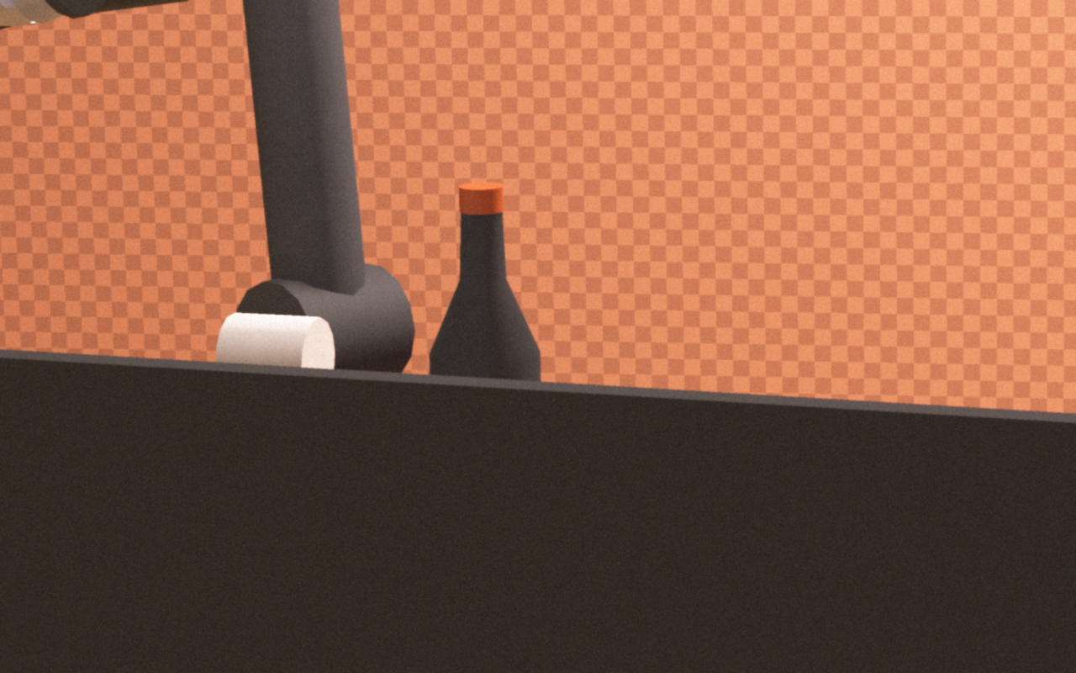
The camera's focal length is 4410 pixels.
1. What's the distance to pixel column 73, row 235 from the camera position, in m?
approximately 5.22 m
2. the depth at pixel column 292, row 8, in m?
approximately 3.02 m
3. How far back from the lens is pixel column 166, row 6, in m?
approximately 5.15 m
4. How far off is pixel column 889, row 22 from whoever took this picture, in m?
approximately 4.99 m
